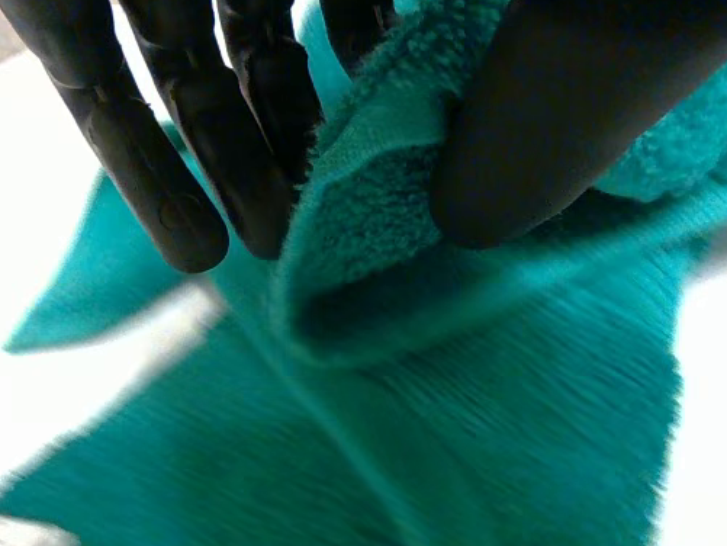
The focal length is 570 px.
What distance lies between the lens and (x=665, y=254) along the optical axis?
0.161m

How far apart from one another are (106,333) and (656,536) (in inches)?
7.01

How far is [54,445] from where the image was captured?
17.1cm

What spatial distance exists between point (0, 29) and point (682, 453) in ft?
2.268

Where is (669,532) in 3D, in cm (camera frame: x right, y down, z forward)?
(6.7, 5.7, 12.8)

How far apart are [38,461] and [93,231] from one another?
0.101 metres

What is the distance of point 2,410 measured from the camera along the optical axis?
0.616 ft

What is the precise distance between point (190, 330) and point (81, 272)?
0.066 m

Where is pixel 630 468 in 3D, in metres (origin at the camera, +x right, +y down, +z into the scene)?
(0.063, 0.046, 0.137)

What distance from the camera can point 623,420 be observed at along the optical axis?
14.3cm

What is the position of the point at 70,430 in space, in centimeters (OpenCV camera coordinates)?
(-9.2, 4.9, 17.4)

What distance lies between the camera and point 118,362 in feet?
0.626

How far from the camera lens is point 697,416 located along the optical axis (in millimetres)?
140

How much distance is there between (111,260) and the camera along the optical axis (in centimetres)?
22.1

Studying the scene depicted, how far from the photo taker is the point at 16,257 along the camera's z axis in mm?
262

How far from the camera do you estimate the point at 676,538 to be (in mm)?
127
